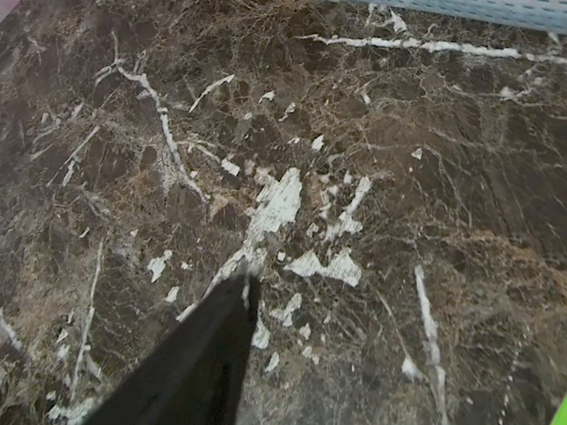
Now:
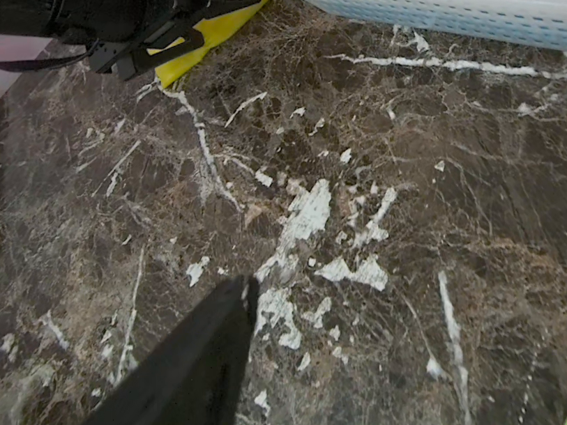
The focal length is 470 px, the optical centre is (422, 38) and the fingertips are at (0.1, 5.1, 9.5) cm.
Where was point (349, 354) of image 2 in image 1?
[320, 353]
